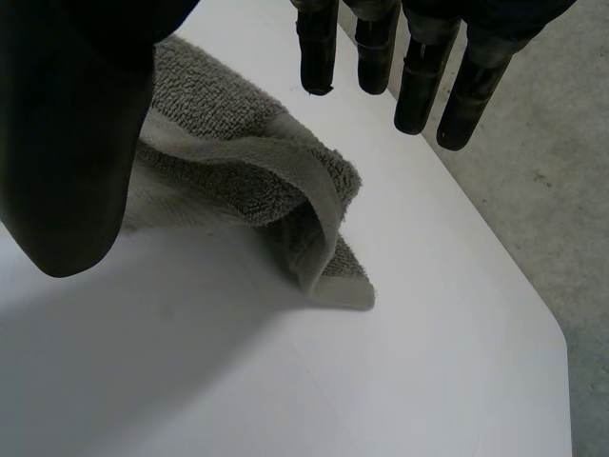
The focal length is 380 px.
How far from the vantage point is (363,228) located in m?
0.329

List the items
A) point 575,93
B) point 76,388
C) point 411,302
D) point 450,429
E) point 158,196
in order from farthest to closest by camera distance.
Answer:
1. point 575,93
2. point 411,302
3. point 450,429
4. point 158,196
5. point 76,388

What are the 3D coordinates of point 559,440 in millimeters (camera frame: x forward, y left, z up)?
(380, -265, -220)

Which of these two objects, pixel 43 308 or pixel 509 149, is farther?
pixel 509 149

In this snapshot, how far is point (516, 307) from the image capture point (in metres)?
0.495

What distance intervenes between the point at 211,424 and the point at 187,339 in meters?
0.036

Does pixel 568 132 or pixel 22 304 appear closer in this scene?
pixel 22 304

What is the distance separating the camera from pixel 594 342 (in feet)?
1.969

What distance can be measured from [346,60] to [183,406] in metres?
0.599

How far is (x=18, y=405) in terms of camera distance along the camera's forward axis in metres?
0.118

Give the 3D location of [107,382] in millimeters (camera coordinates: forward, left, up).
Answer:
(136, 71, -58)

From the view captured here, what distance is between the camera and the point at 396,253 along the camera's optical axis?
34.1 cm

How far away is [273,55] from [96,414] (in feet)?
1.369

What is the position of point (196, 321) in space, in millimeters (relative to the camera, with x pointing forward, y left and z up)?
(173, 48, -44)

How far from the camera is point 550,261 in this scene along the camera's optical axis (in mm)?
609

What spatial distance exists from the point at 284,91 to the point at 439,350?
299mm

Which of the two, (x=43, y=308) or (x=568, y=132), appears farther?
(x=568, y=132)

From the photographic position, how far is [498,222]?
0.638 metres

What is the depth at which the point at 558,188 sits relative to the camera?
1.904 ft

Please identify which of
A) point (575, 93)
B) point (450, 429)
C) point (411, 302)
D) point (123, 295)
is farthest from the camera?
point (575, 93)

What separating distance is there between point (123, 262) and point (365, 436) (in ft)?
0.507

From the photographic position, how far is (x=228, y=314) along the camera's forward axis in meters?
0.187

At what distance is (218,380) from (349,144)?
322 mm
